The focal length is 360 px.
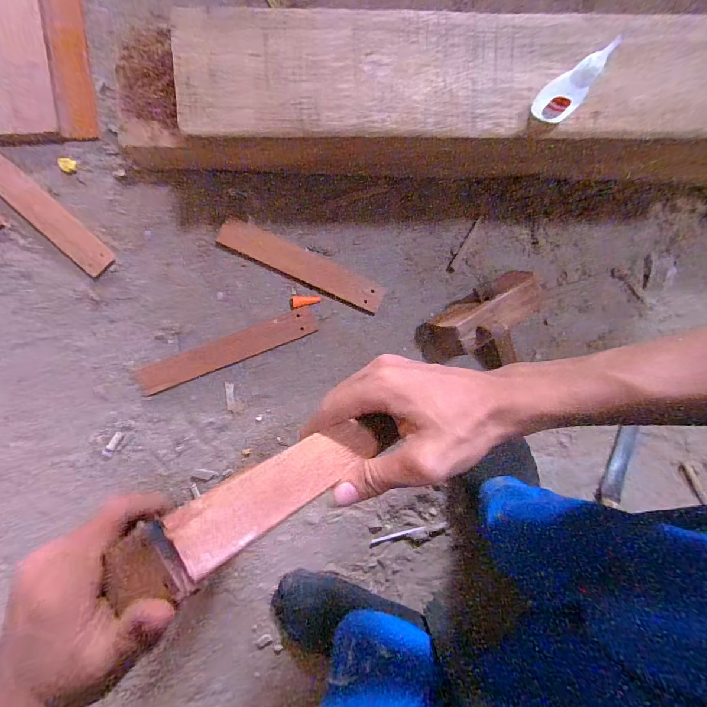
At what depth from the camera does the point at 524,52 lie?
346mm

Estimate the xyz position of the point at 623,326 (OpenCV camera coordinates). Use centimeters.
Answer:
(38.8, -3.9, 52.1)

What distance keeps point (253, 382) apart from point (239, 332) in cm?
6.8

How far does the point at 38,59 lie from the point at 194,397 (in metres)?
0.44

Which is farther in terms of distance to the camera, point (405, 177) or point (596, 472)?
point (596, 472)

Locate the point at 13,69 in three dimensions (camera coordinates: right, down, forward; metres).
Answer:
(-0.399, -0.334, 0.425)

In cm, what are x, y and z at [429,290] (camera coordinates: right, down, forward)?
(10.2, -8.5, 48.6)

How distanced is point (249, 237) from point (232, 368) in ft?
0.56

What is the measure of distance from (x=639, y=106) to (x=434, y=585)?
1.978 feet

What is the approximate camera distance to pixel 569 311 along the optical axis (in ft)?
1.66

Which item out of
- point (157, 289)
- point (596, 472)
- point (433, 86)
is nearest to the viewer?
point (433, 86)

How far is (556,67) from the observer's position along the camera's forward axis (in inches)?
13.60

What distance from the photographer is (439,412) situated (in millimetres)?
214

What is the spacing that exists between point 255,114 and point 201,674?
27.42 inches

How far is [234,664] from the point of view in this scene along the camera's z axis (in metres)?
0.51

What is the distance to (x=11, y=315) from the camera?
1.516ft

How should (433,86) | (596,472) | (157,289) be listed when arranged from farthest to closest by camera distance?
(596,472) > (157,289) > (433,86)

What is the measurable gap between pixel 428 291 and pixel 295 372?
207mm

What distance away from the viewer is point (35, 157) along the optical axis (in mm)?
432

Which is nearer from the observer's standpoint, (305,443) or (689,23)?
(305,443)

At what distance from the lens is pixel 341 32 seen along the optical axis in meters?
0.33

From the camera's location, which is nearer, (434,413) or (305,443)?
(434,413)

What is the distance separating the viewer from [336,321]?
0.47 metres
